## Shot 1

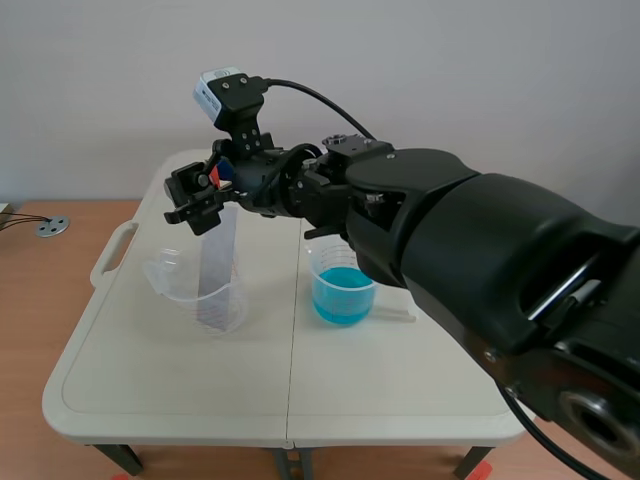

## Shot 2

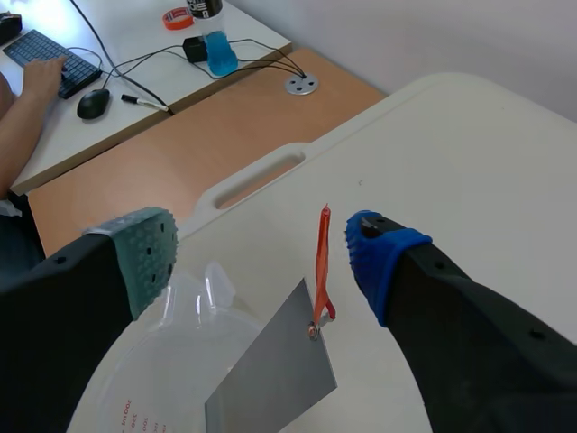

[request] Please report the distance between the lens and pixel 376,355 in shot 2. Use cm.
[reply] 24.4 cm
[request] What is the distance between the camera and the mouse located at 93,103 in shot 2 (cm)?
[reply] 79.0 cm
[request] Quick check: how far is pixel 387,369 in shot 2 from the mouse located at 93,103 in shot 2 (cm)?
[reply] 83.6 cm
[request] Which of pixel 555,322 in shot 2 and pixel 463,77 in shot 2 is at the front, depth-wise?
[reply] Pixel 555,322 in shot 2
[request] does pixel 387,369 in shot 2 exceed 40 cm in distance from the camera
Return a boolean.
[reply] False
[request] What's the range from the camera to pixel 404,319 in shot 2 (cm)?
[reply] 10.8 cm
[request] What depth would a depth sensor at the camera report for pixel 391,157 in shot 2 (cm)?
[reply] 34.4 cm
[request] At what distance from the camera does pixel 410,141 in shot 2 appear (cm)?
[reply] 35.3 cm
